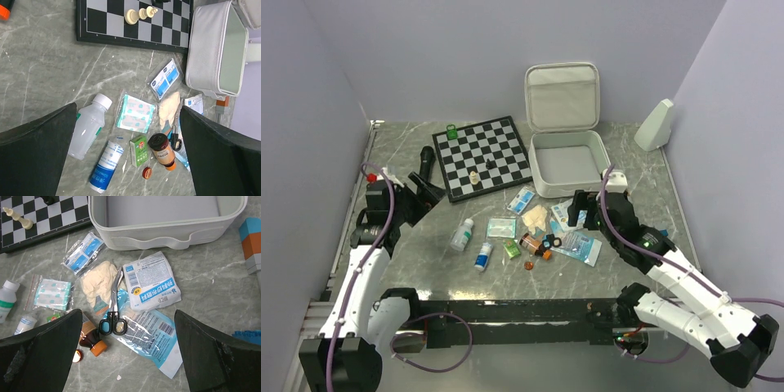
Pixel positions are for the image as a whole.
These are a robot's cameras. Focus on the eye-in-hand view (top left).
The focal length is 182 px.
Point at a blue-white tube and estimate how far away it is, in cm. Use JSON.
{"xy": [105, 165], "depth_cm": 31.3}
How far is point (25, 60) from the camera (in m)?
0.238
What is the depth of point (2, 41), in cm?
21.9
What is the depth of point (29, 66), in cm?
24.2
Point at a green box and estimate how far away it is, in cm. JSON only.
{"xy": [138, 149], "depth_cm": 37.8}
